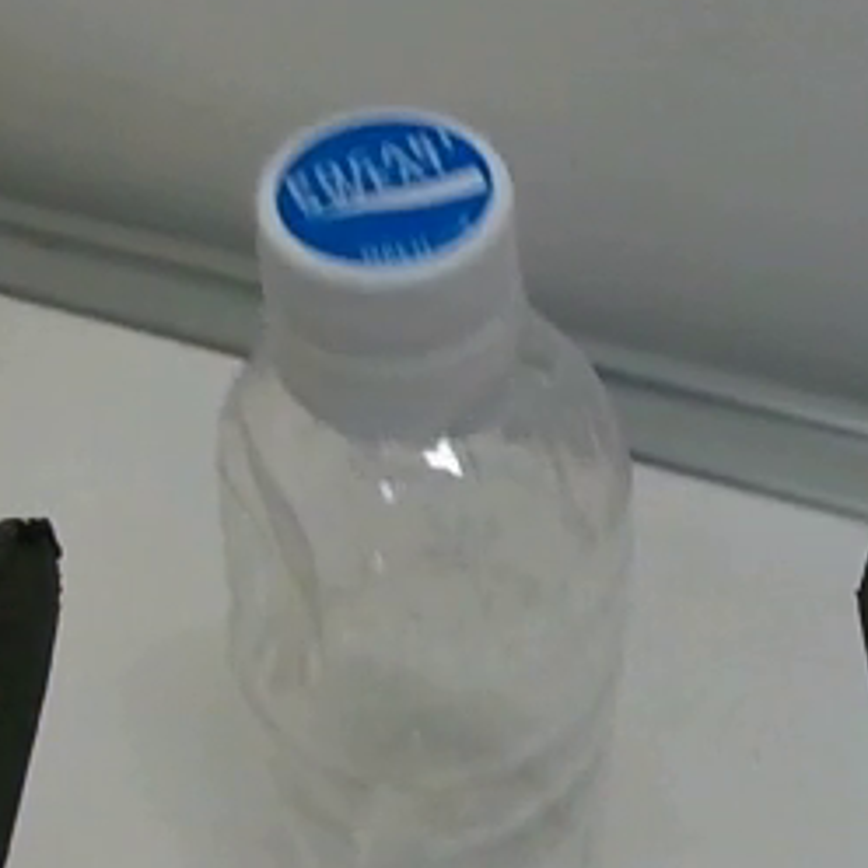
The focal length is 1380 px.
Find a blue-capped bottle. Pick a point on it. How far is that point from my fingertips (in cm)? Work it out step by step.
Where the fingertips would meet: at (458, 567), depth ≈ 14.9 cm
Blue-capped bottle: at (425, 463), depth ≈ 17.5 cm
Forward = object depth - fingertip depth = 17.5 - 14.9 = 2.6 cm
Right of the fingertips ≈ -0.5 cm
Down from the fingertips ≈ -0.9 cm
Straight-line distance = √(forward² + right² + down²) = √(2.6² + (-0.5)² + (-0.9)²) = 2.8 cm
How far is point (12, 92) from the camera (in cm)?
50.2
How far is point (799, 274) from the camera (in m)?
0.422
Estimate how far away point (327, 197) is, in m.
0.157
